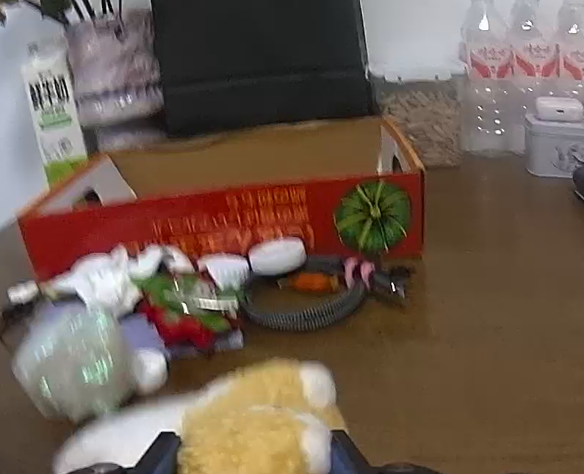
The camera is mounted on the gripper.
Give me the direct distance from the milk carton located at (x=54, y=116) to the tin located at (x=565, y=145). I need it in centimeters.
66.7
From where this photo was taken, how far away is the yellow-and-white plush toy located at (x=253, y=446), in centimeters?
11.9
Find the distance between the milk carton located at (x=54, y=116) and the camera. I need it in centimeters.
72.0
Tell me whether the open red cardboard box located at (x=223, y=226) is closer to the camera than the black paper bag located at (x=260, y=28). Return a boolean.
True
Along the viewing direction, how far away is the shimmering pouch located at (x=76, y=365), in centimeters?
24.8
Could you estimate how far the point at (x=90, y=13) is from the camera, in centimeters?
63.1
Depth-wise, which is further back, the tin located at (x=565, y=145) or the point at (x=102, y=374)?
tin located at (x=565, y=145)
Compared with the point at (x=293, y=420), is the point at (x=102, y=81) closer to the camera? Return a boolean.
False
